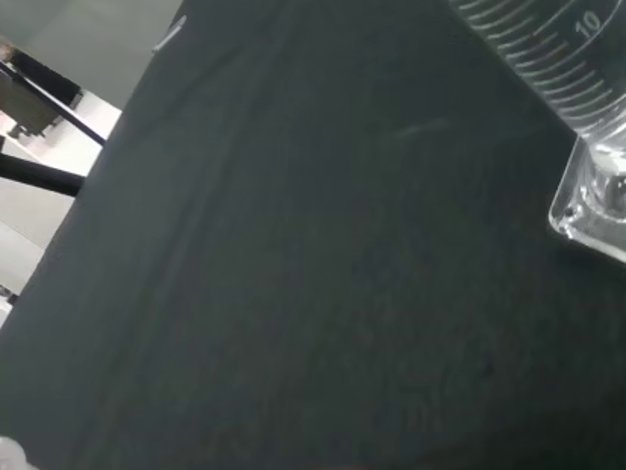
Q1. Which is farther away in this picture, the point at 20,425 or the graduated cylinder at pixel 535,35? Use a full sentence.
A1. Depth comparison of the point at 20,425 and the graduated cylinder at pixel 535,35: the farther is the point at 20,425.

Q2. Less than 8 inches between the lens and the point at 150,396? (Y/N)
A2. N

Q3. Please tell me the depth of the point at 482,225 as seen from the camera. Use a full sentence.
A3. In this image, the depth of the point at 482,225 is roughly 249 millimeters.

